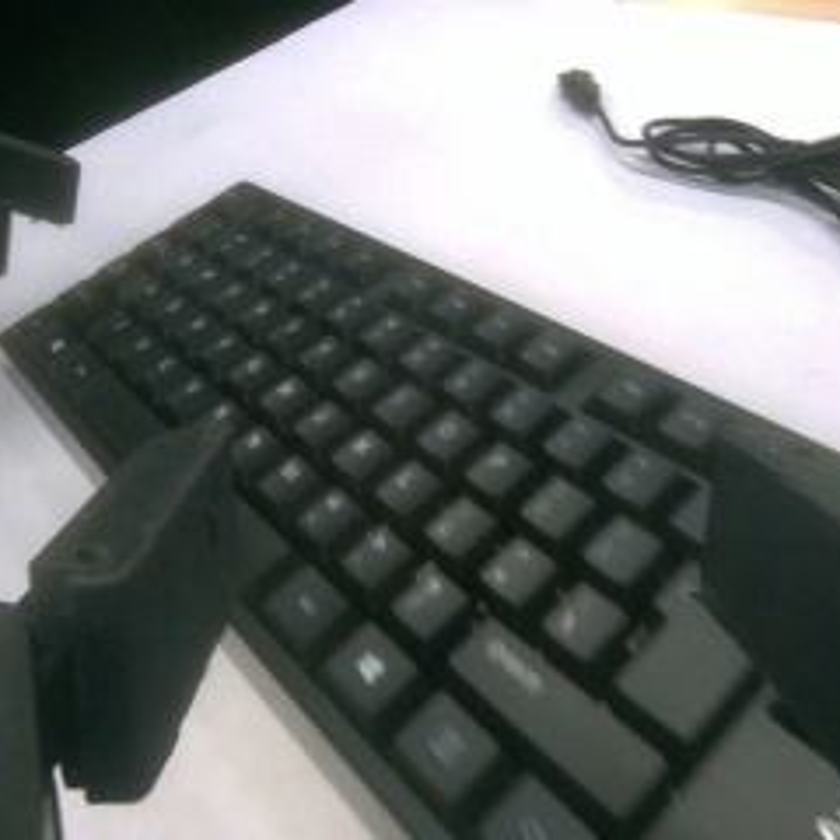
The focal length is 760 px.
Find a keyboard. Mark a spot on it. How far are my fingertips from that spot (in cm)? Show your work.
Where the fingertips would meet: at (461, 464), depth: about 11.2 cm
Keyboard: at (477, 621), depth: about 16.8 cm
Forward = object depth - fingertip depth = 16.8 - 11.2 = 5.6 cm
Right of the fingertips: about 0.8 cm
Down from the fingertips: about 3.8 cm
Straight-line distance = sqrt(forward^2 + right^2 + down^2) = sqrt(5.6^2 + 0.8^2 + 3.8^2) = 6.8 cm
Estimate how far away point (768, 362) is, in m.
0.23
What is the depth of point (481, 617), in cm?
16.8
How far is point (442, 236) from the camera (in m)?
0.31
